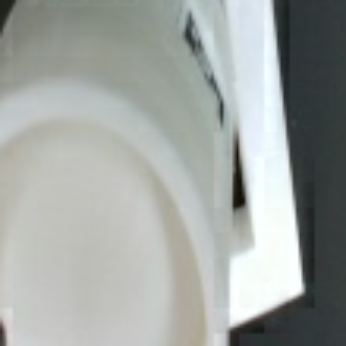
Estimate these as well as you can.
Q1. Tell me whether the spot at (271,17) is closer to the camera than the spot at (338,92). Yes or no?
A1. Yes.

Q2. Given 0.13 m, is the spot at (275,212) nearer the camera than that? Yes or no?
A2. No.

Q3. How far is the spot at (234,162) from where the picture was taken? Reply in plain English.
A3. That's 0.245 m.

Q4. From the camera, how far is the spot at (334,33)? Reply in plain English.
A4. Maybe 0.246 m.

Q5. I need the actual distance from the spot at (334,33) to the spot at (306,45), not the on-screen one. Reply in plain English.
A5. It's about 0.015 m.

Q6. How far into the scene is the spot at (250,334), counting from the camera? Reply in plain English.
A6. 0.277 m.

